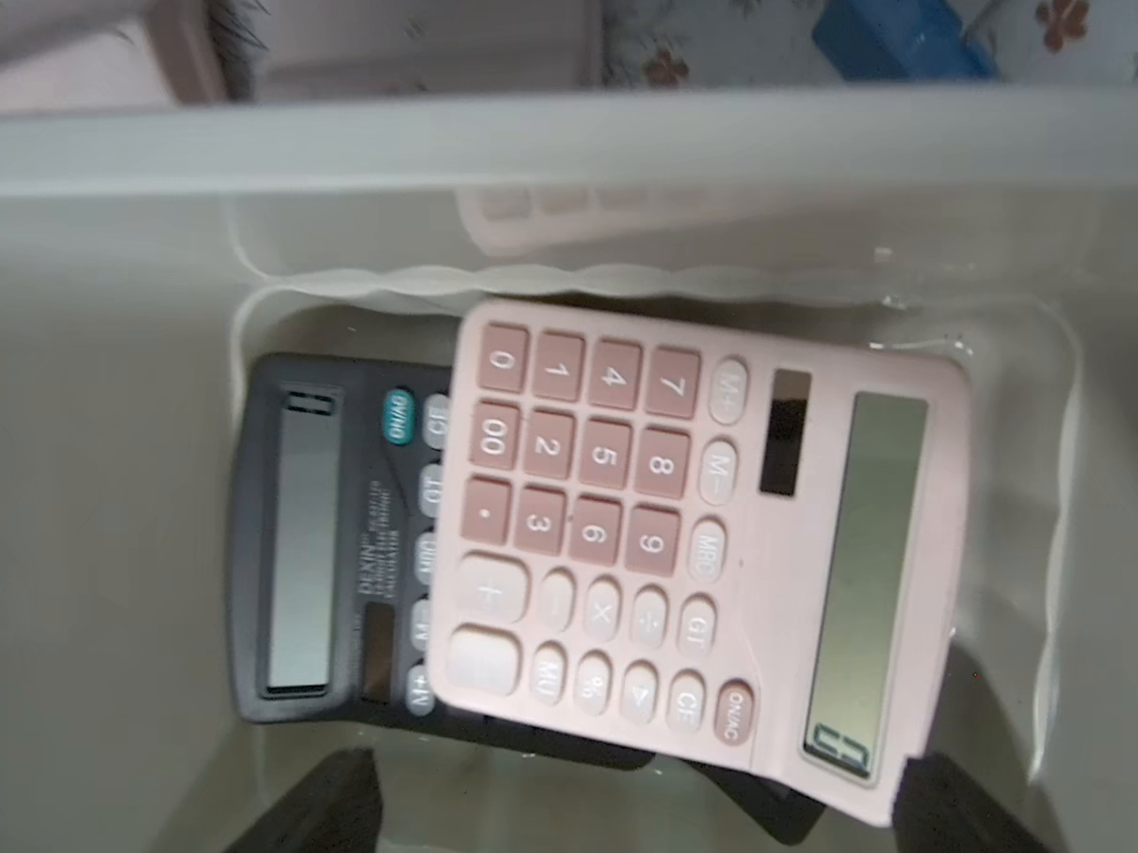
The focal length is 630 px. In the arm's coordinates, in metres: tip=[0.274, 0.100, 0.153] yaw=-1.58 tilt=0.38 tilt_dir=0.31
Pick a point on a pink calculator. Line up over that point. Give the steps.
Pink calculator: pixel (711, 492)
Going straight down, the gripper lands at: (683, 586)
Gap right in the image: about 0.008 m
Gap up in the image: about 0.025 m
Image right, in the arm's axes = (cos(yaw), sin(yaw)) = (cos(-1.58), sin(-1.58)) = (-0.009, -1.000)
Image up, in the arm's axes = (-sin(yaw), cos(yaw)) = (1.000, -0.009)
Move = gap right * image right + gap up * image up = 0.008 * (-0.009, -1.000) + 0.025 * (1.000, -0.009) = (0.025, -0.008) m
New position = tip + move = (0.274, 0.100) + (0.025, -0.008) = (0.299, 0.092) m
Distance to move = sqrt(0.025^2 + (-0.008)^2) = 0.026 m
Lined up before moving (within 0.02 m)? 0.026 >= 0.02, so no
